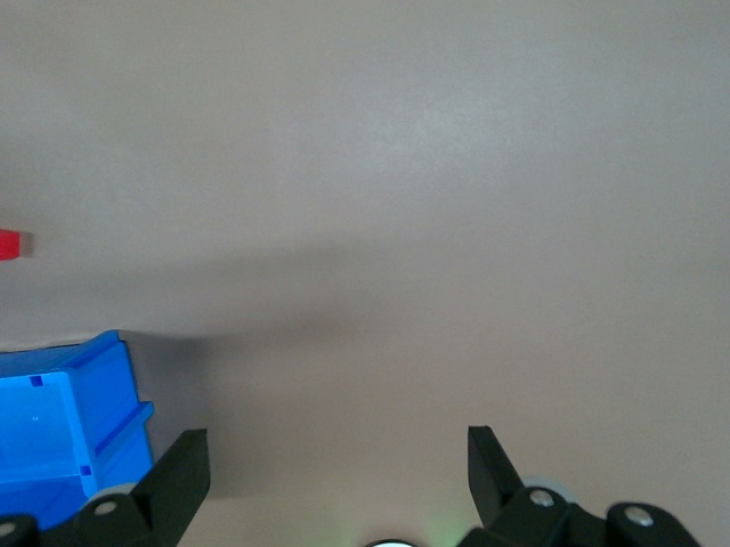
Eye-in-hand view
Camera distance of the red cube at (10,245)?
23.2 in.
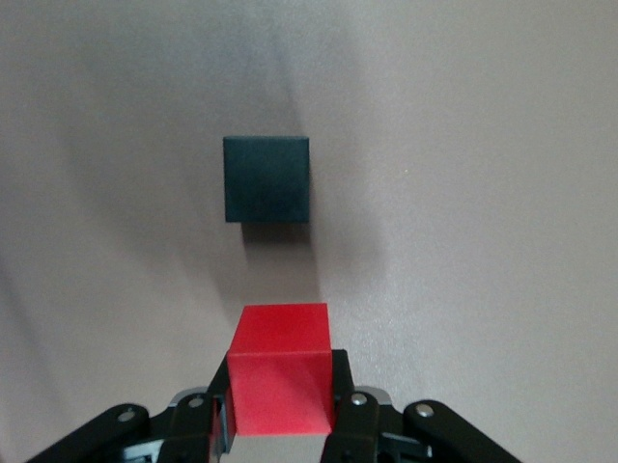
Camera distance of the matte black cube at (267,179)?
5.9 in.
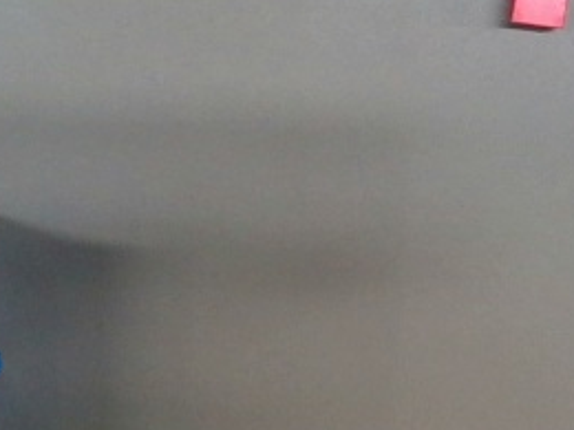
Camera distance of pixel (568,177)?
23.2 in.
